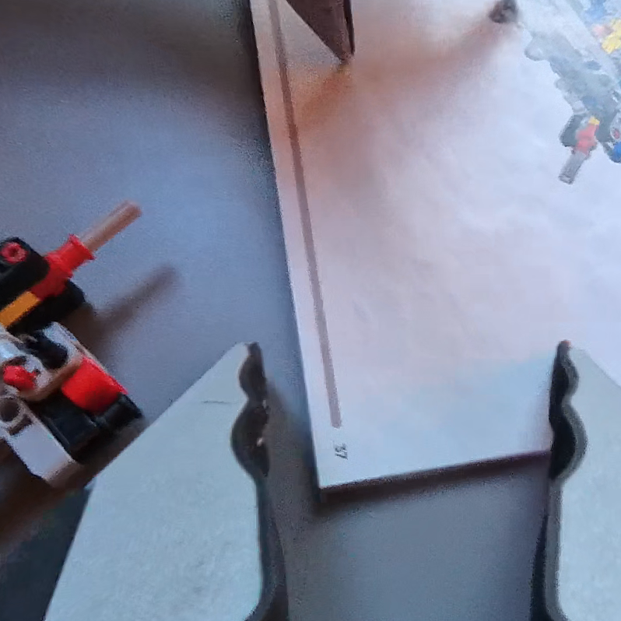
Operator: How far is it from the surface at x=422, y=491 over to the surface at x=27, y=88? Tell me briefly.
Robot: approx 164 millimetres
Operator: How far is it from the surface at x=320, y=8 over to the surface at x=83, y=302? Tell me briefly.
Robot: approx 95 millimetres
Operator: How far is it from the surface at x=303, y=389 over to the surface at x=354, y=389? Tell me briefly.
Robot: approx 13 millimetres
